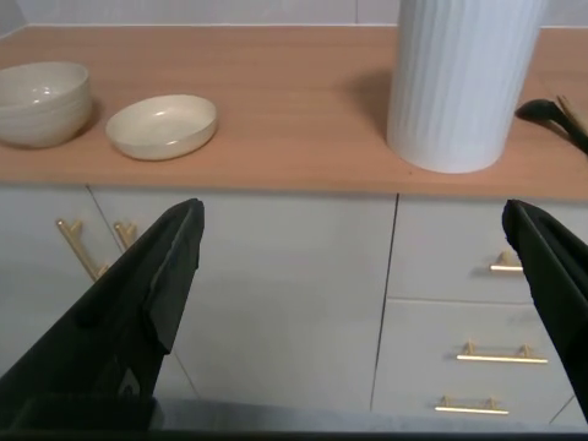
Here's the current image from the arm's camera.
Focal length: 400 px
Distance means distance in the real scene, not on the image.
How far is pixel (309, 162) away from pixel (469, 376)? ~58.9 centimetres
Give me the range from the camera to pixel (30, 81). Depth: 56.5 centimetres.
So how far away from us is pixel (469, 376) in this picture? Around 76.6 centimetres.
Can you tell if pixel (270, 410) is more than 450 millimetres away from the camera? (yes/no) yes
